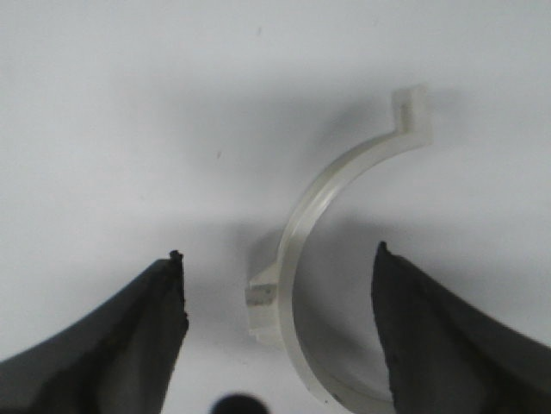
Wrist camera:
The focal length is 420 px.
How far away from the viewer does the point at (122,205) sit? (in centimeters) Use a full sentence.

Looking through the camera, the point at (122,205) is about 16.6 cm away.

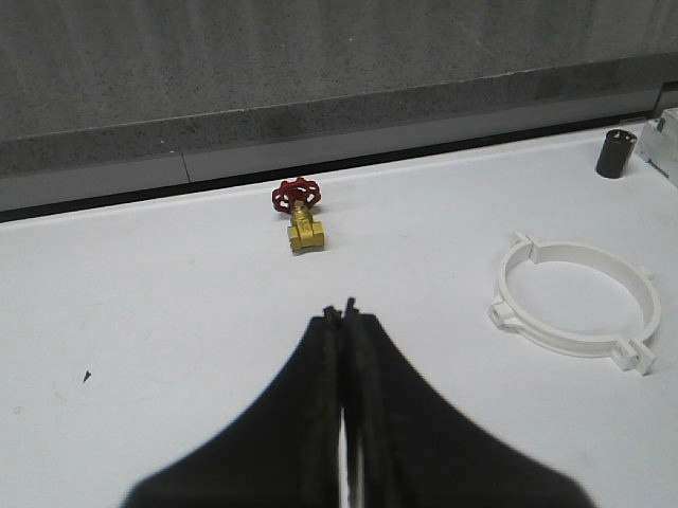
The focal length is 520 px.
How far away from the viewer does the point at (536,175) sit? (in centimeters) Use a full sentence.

Looking through the camera, the point at (536,175) is about 60.2 cm away.

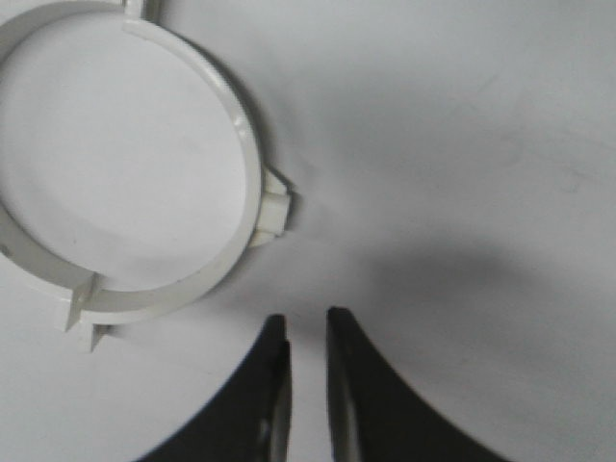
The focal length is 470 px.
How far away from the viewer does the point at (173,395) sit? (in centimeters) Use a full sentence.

Looking through the camera, the point at (173,395) is about 22.5 cm away.

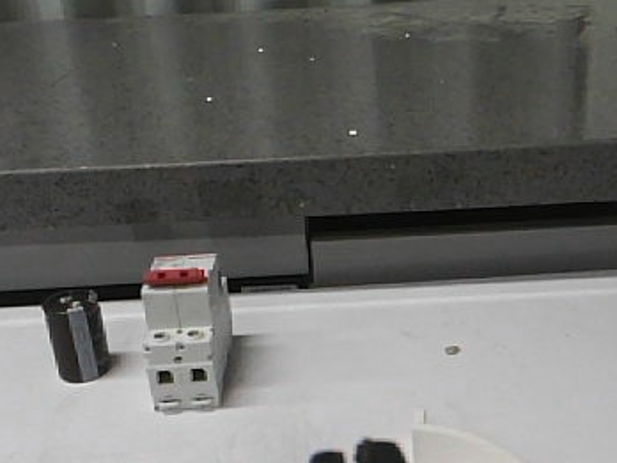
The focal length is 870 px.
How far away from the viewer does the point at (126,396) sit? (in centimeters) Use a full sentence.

Looking through the camera, the point at (126,396) is about 48.6 cm away.

